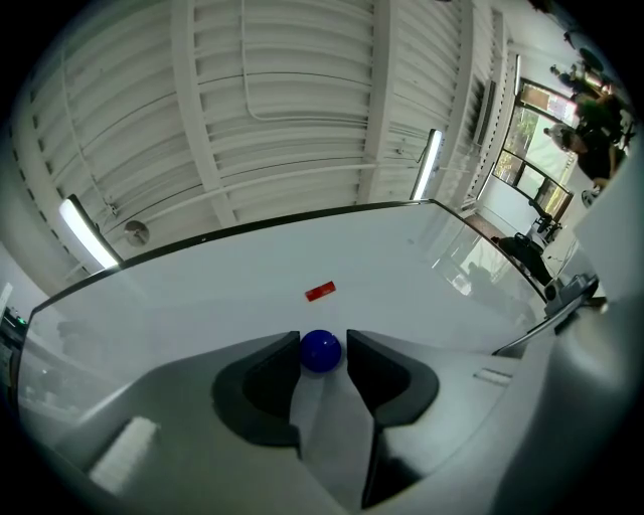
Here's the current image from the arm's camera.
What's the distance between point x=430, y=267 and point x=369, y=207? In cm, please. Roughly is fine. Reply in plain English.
Close to 14 cm.
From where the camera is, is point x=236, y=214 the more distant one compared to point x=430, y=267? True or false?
True
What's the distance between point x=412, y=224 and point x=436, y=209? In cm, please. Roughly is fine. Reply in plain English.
About 14 cm, straight-line.
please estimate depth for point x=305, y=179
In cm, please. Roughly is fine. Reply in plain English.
That's 138 cm.
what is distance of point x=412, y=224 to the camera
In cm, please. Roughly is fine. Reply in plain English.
Approximately 22 cm.
